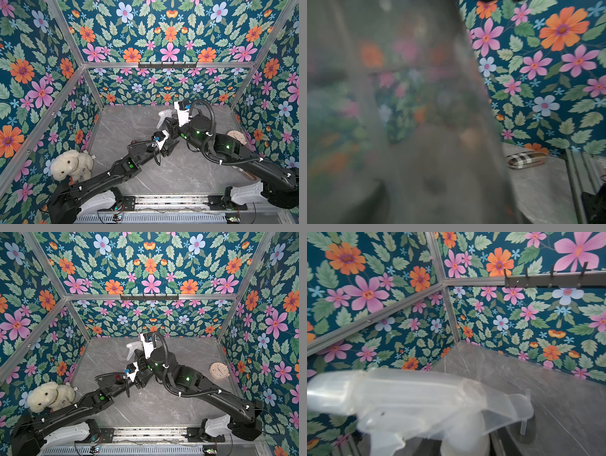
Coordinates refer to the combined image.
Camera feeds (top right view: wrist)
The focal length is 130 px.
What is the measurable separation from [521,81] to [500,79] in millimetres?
80

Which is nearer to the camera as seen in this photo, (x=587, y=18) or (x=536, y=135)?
(x=587, y=18)

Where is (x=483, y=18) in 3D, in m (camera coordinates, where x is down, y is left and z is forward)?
(-0.369, -0.108, 0.548)

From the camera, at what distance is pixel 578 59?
482mm

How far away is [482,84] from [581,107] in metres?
0.360

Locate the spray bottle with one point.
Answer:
[421,135]

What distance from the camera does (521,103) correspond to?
605mm

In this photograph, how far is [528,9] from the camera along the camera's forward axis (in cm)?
48.2

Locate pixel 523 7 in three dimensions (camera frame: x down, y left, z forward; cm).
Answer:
(-35.1, -23.5, 48.7)

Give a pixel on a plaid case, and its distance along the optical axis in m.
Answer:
(526, 159), 0.497 m

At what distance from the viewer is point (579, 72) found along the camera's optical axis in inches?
19.40

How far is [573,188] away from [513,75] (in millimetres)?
416

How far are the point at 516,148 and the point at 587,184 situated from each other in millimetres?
232

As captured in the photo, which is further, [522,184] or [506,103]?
[506,103]

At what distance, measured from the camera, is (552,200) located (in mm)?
418

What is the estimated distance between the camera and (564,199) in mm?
424

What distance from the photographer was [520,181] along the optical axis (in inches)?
18.24

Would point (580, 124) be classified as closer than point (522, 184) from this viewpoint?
No

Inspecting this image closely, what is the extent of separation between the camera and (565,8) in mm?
446
